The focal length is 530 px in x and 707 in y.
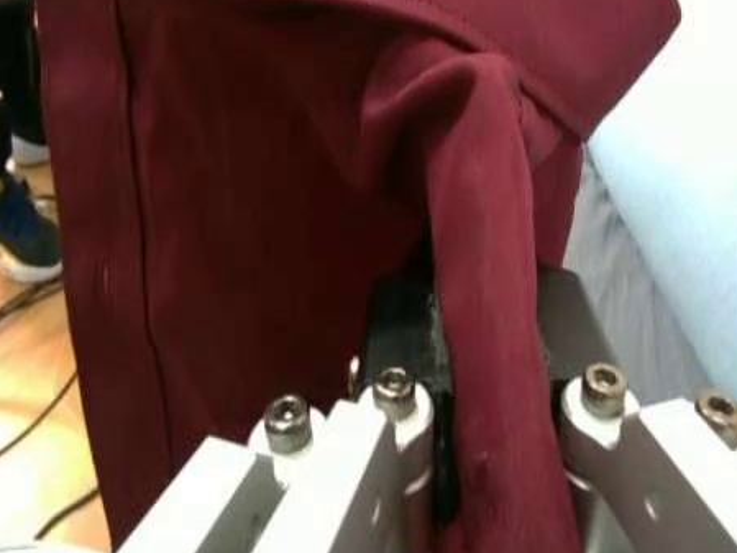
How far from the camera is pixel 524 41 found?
12.6cm

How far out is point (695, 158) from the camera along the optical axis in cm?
69.0

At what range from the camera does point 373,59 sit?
0.129 m

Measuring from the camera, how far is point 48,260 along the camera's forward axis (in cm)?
109.4

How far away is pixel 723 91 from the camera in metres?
0.642

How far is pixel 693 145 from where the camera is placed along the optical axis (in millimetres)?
693

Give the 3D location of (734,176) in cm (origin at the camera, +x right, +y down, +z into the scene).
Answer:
(46.0, -9.4, 62.8)

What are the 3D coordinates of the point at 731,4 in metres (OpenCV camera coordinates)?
(0.453, -0.255, 0.622)

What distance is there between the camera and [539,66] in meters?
0.128

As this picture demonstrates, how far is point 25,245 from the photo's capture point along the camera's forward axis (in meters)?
1.065

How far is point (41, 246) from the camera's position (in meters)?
1.085

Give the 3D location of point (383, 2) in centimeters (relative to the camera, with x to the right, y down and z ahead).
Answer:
(0.3, -4.6, 11.8)
